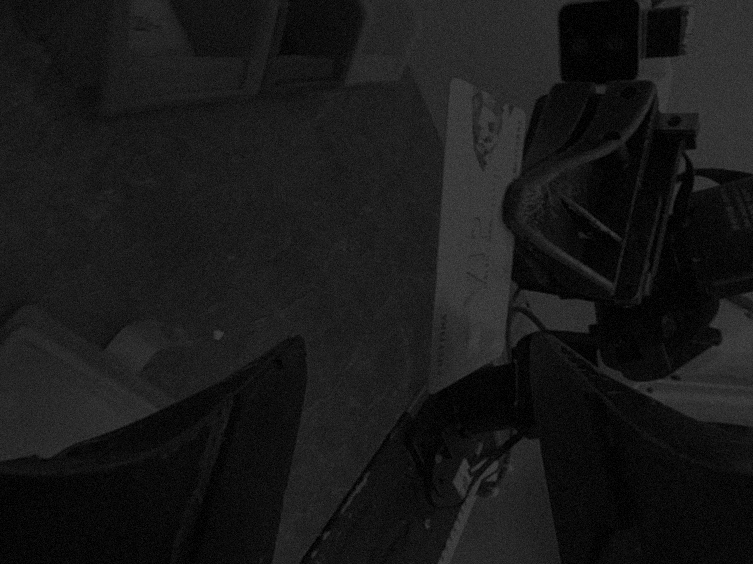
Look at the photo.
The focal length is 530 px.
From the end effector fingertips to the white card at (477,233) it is 4.0 cm.
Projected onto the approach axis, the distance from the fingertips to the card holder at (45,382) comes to 3.7 cm.
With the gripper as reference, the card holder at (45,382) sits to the left.
